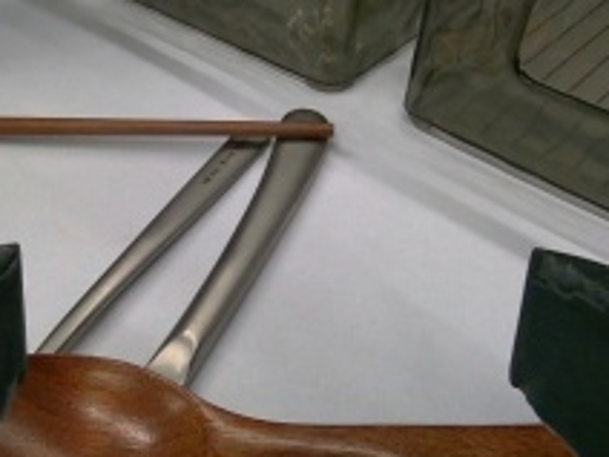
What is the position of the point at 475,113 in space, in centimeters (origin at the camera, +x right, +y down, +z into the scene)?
(5.3, -3.7, 20.9)

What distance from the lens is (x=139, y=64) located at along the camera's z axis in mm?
256

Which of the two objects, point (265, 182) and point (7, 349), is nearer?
point (7, 349)

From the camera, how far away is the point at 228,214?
0.643ft

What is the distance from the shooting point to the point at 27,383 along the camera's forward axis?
0.130 m

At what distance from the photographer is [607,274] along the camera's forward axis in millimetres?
90

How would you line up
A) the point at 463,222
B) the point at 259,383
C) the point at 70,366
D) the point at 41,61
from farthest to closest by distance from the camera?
the point at 41,61
the point at 463,222
the point at 259,383
the point at 70,366

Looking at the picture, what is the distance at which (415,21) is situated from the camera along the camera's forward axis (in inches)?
10.24

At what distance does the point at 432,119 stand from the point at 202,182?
82mm

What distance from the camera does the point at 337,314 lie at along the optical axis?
0.171m

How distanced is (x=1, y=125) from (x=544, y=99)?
0.183 m

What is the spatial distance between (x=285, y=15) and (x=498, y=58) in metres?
0.080

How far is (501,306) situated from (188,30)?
18.1 centimetres

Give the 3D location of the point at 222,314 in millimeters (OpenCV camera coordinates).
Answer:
(-22, 23, 165)

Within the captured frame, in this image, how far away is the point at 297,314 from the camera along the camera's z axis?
17.1cm

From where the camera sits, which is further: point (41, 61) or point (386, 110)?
point (41, 61)

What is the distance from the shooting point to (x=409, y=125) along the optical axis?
0.231 metres
